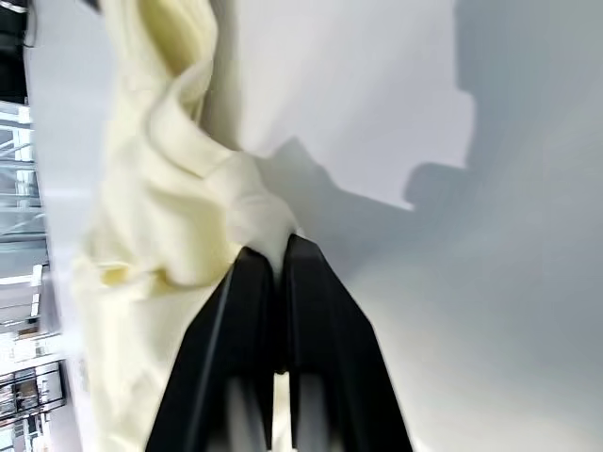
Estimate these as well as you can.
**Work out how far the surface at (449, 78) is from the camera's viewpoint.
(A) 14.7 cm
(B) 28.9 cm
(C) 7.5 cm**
C

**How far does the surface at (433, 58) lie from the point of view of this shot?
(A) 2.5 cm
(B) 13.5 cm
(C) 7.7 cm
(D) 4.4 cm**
C

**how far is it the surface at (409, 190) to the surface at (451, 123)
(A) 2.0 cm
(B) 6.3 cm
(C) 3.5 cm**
A

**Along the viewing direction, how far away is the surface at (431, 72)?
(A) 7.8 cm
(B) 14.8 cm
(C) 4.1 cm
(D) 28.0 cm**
A

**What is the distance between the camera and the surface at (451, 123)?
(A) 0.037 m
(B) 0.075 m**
B

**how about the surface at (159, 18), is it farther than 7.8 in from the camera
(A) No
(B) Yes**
A

